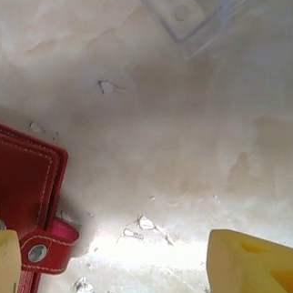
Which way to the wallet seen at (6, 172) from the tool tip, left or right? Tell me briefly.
Left for the wallet seen at (6, 172).
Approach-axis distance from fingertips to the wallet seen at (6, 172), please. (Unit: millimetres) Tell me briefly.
93 mm forward.
